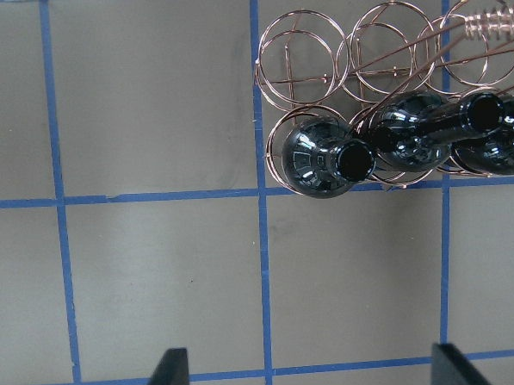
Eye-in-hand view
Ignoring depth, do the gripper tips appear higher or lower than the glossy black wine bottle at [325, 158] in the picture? Lower
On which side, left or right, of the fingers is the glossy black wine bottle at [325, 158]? Right
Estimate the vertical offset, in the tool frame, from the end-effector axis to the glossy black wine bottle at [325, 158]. 8.1 cm up
